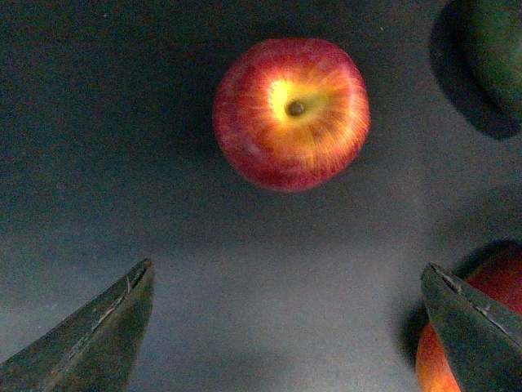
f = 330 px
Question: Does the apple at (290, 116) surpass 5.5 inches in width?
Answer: No.

